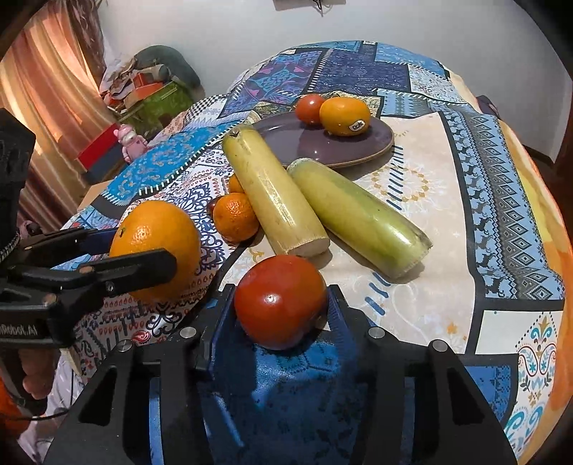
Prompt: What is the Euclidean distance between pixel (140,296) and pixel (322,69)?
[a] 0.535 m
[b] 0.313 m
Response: [a]

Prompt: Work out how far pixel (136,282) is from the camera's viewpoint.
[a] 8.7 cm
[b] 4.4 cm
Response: [a]

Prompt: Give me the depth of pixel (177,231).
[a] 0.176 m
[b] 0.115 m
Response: [b]

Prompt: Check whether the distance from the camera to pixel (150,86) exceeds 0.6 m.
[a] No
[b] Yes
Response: [b]

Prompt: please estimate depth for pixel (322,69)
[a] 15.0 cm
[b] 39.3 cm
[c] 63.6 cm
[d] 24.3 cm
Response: [b]

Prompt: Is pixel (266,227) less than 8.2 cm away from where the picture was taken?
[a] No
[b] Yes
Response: [a]

